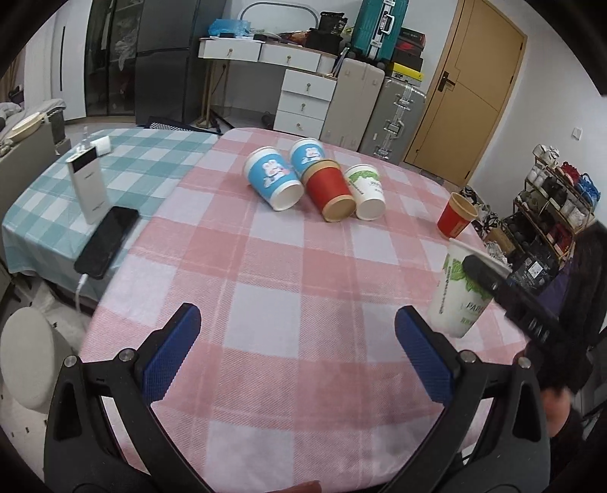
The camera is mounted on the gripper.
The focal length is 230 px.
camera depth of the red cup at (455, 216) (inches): 15.2
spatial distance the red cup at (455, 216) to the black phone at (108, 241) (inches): 25.9
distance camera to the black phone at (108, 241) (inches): 12.5
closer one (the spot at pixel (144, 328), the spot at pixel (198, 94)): spot at pixel (144, 328)
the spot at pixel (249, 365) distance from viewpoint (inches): 7.5
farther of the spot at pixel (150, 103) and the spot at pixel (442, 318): spot at pixel (150, 103)
